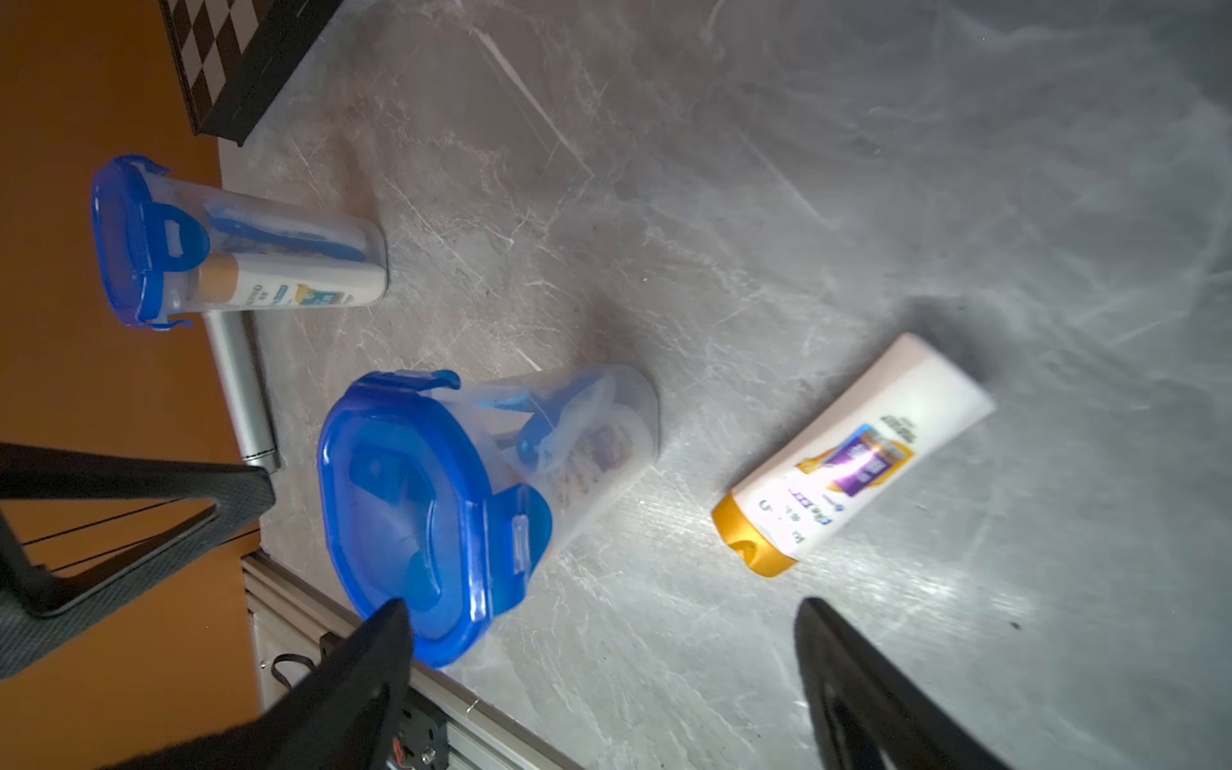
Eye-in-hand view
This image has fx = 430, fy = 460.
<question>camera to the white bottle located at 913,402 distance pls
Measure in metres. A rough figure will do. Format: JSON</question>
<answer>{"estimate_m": 0.16}</answer>
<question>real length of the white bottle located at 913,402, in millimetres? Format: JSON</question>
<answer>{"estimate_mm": 118}</answer>
